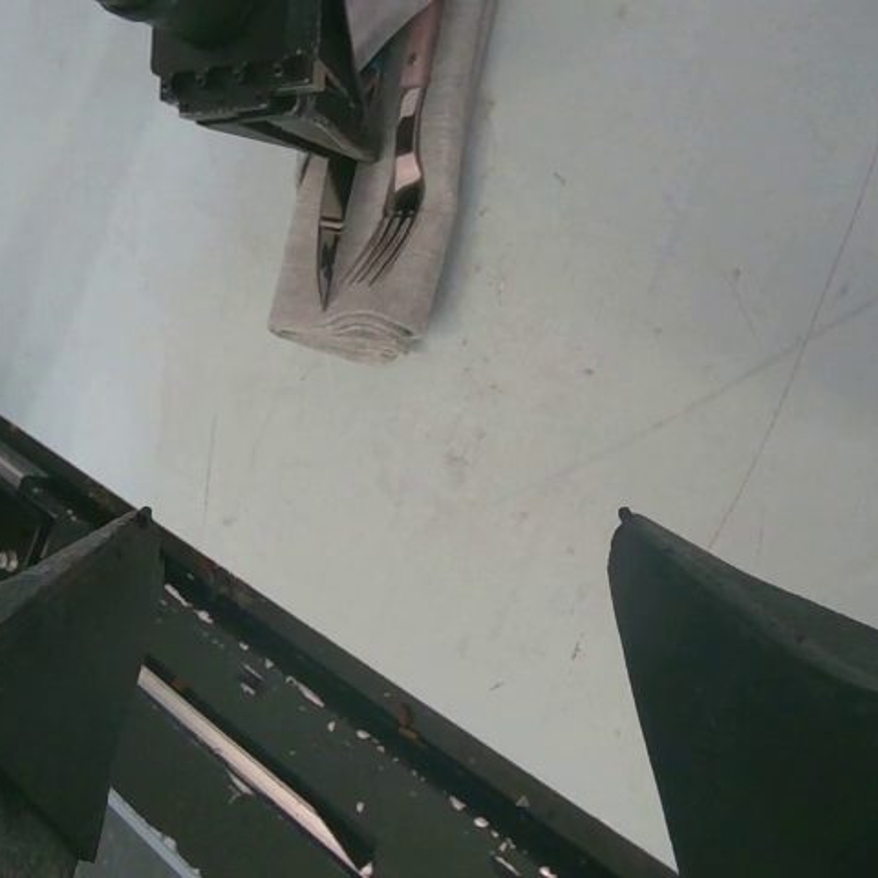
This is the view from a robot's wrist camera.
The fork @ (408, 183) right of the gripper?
yes
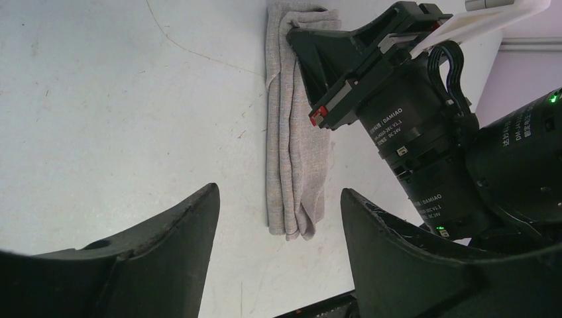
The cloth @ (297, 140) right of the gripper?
yes
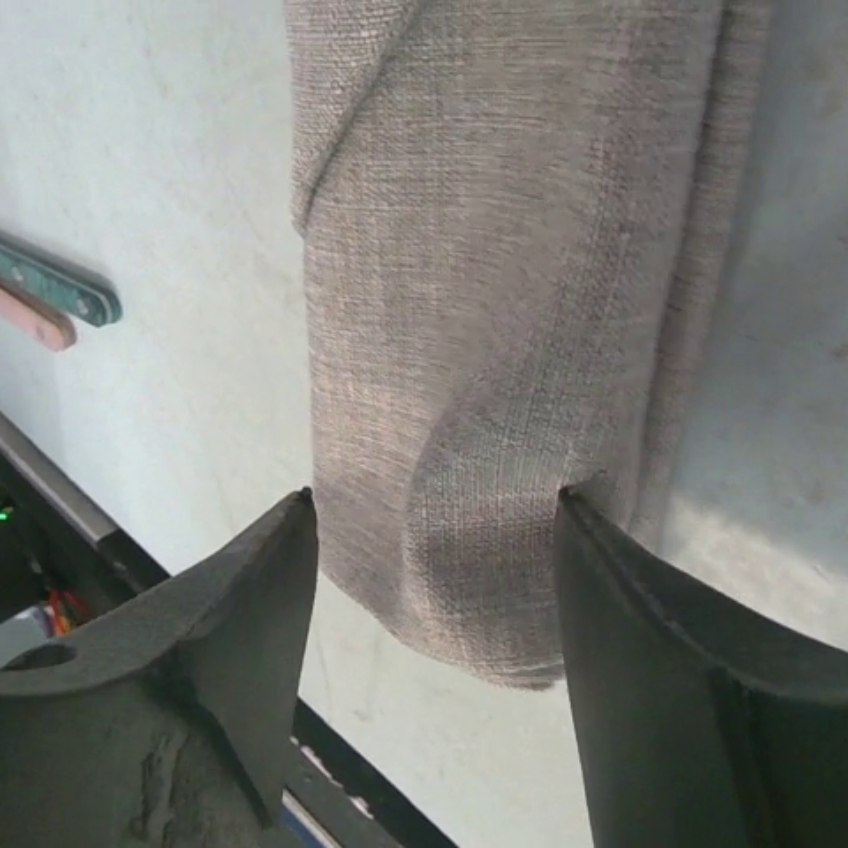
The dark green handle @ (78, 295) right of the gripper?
no
